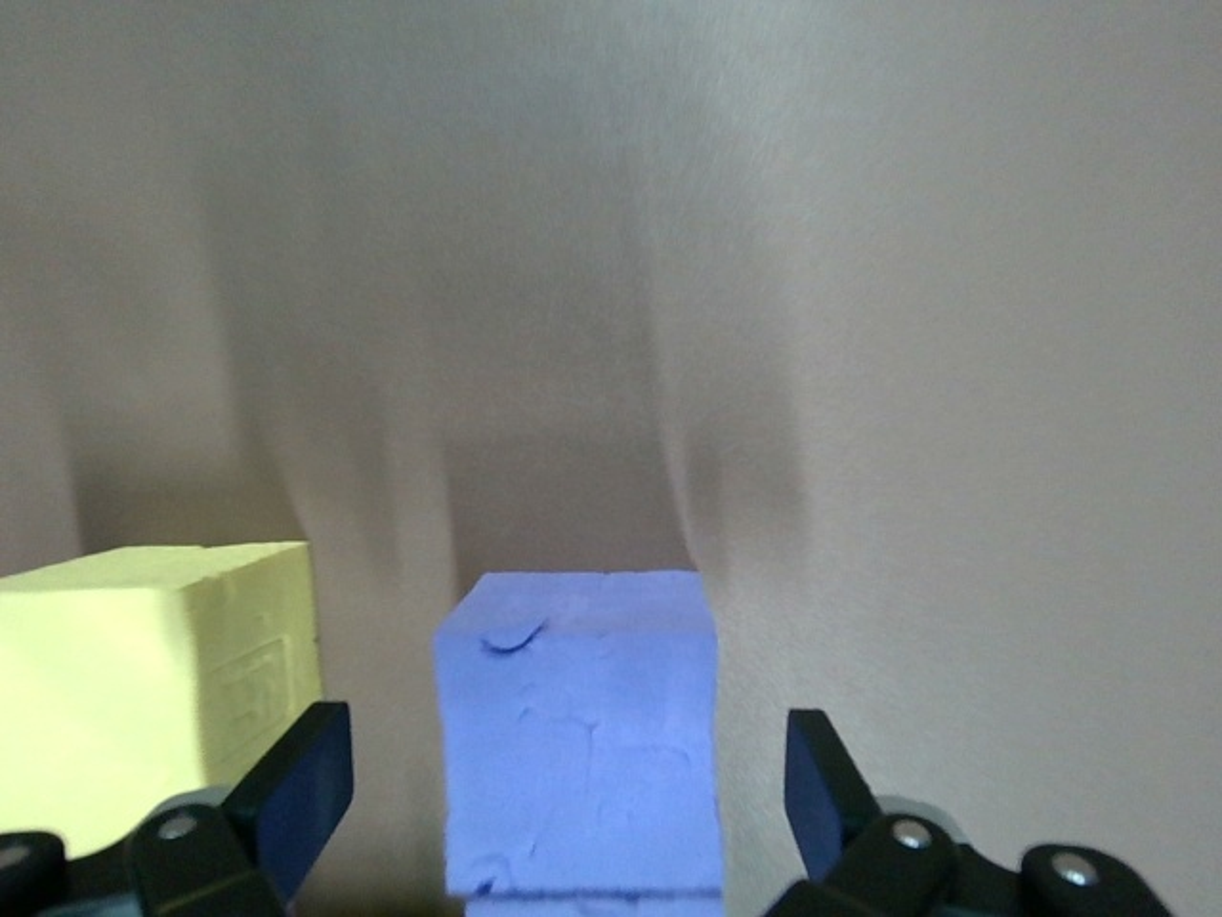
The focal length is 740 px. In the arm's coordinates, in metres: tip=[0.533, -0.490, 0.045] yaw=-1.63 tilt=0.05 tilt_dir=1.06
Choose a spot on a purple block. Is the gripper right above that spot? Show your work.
Purple block: pixel (575, 677)
Where the gripper would land: (570, 746)
Gap right in the image ≈ 0.004 m
Gap up in the image ≈ 0.022 m
Image right, in the arm's axes = (cos(yaw), sin(yaw)) = (cos(-1.63), sin(-1.63)) = (-0.059, -0.998)
Image up, in the arm's axes = (-sin(yaw), cos(yaw)) = (0.998, -0.059)
Move = gap right × image right + gap up × image up = 0.004 × (-0.059, -0.998) + 0.022 × (0.998, -0.059) = (0.022, -0.005) m
Goal = tip + move = (0.533, -0.490) + (0.022, -0.005) = (0.555, -0.495) m
Length of the move = √(0.022² + (-0.005)²) = 0.023 m
Lined up (within 0.02 m)? 0.023 ≥ 0.02, so no
